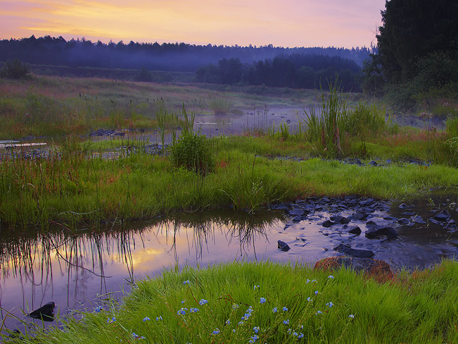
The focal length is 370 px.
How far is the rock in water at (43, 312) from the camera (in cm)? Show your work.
Edges: (27, 315), (54, 315)
Real size ≈ 19.1 cm
Size in the image = 54 − 27 = 27 px
Depth = focal length × real size ÷ size in the image = 370 × 19.1 ÷ 27 = 261.7 cm
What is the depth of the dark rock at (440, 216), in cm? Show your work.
Edges: (430, 218), (450, 216)
Real size ≈ 27.5 cm
Size in the image = √((450 − 430)² + (218 − 216)²) = 20 px
Depth = focal length × real size ÷ size in the image = 370 × 27.5 ÷ 20 = 508.8 cm
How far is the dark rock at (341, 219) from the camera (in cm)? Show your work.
Edges: (329, 219), (350, 221)
Real size ≈ 28.8 cm
Size in the image = √((350 − 329)² + (221 − 219)²) = 21 px
Depth = focal length × real size ÷ size in the image = 370 × 28.8 ÷ 21 = 507.4 cm
